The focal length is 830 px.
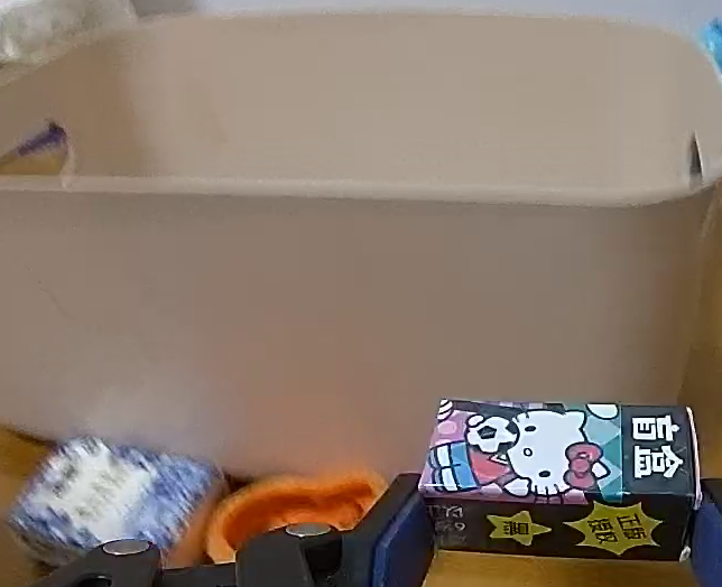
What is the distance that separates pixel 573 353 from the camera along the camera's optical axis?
0.212 meters

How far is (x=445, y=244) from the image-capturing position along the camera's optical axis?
0.201 meters

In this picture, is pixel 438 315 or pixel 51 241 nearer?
pixel 438 315

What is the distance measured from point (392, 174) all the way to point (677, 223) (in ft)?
0.761

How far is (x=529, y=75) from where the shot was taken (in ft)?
1.206

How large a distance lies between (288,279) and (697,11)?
52.6 centimetres

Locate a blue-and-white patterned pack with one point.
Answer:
(109, 493)

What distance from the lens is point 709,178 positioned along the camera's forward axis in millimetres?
191

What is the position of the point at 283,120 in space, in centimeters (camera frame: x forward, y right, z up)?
(41.6, -4.1, 8.6)

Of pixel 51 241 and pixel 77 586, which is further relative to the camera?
pixel 51 241

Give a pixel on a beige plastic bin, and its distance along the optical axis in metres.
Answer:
(301, 235), 0.209 metres

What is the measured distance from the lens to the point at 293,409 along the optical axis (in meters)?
0.247

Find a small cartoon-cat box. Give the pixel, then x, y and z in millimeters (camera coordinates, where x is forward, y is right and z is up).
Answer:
[564, 474], at (131, 32, -29)

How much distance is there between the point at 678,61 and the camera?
0.320m

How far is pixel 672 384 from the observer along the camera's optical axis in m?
0.228

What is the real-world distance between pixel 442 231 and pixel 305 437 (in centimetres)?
8.7

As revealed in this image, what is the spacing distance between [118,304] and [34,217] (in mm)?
36

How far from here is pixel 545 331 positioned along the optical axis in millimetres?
210

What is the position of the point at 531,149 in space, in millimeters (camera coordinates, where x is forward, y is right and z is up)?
(383, 79, 68)

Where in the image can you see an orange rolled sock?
(292, 503)

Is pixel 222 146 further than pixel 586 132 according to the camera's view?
Yes
